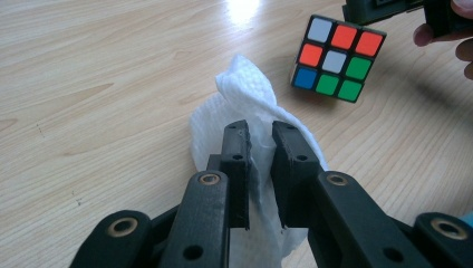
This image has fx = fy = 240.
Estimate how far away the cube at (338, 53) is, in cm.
18.2
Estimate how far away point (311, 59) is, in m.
0.197
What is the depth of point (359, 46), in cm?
18.6
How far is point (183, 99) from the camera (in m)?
0.210
